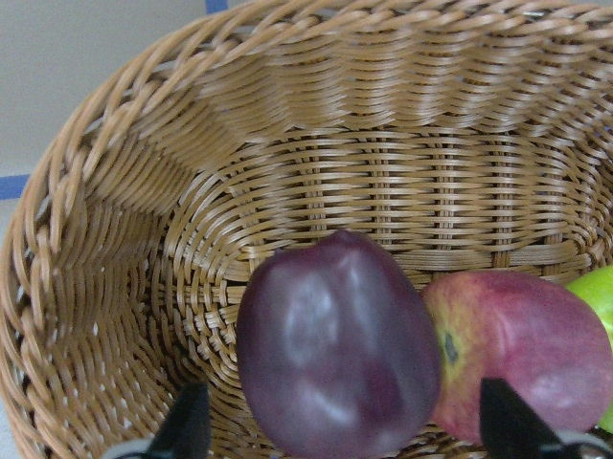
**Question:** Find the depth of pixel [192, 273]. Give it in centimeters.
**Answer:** 21.7 cm.

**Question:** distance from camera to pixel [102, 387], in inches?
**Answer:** Somewhere near 7.1 in.

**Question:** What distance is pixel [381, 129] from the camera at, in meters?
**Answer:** I'd estimate 0.225 m.

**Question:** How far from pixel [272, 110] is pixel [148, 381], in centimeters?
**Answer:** approx 13.7 cm

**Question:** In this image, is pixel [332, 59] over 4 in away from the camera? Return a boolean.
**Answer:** true

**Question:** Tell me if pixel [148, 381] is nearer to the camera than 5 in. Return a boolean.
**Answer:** false

